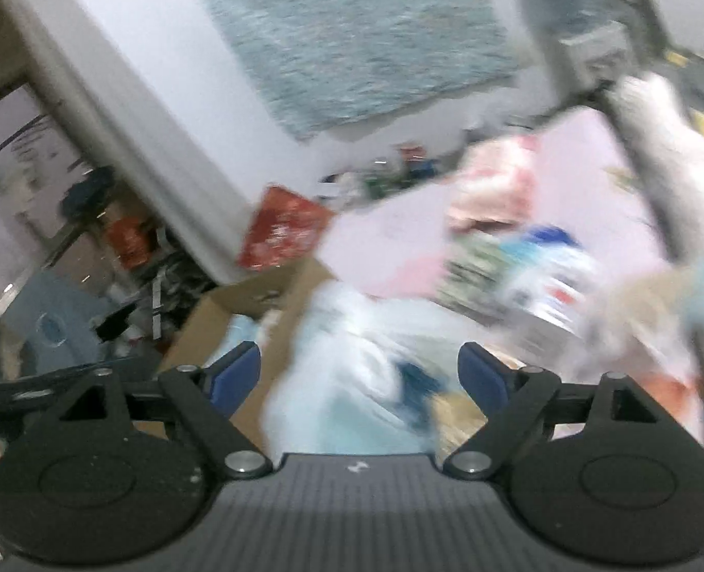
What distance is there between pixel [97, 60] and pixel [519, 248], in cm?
208.5 centimeters
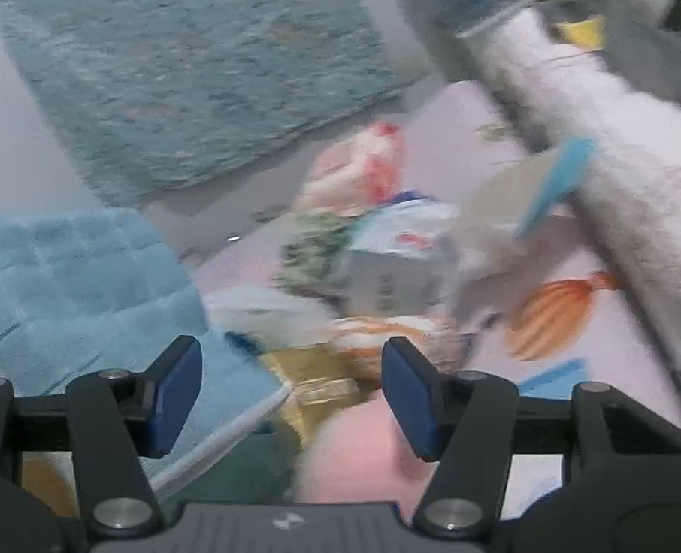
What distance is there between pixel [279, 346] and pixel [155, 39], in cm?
162.1 centimeters
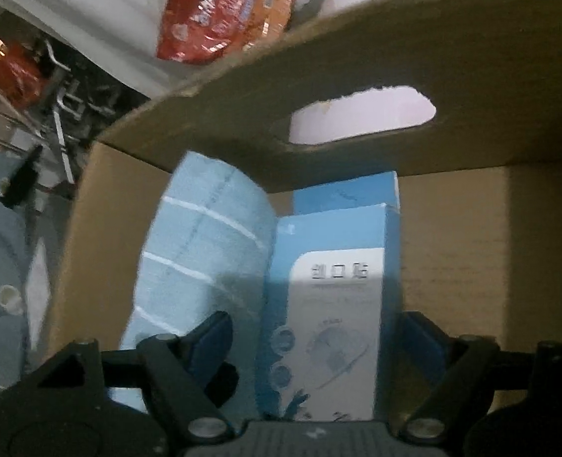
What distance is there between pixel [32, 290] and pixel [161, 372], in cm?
137.5 centimeters
